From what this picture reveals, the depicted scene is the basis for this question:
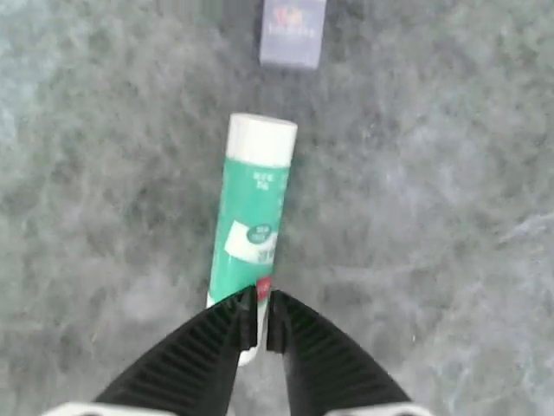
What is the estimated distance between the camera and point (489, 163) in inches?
4.99

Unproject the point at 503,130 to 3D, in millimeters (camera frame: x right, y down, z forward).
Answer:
(69, -25, 124)

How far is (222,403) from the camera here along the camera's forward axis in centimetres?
9.6

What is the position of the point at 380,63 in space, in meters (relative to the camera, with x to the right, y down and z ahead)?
(0.028, -0.043, 0.118)

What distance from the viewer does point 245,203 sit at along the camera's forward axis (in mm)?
113

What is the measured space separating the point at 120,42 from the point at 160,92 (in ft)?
0.058

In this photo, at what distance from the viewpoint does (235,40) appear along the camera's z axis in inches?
4.70

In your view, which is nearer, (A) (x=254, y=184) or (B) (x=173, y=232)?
(A) (x=254, y=184)

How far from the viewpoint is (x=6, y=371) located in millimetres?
147

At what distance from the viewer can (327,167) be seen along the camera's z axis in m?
0.126

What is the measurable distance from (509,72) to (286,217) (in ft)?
0.268

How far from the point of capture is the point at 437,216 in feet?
0.431

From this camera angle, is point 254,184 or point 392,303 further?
point 392,303

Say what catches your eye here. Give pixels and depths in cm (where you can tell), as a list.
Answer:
- white cap (261, 140): 10.6 cm
- small grey-blue eraser block (293, 33)

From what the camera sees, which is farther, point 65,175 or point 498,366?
point 498,366

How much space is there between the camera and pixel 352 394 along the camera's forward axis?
81mm

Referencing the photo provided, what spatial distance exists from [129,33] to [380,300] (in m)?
0.119

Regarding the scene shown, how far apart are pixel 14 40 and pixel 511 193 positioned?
16.2cm
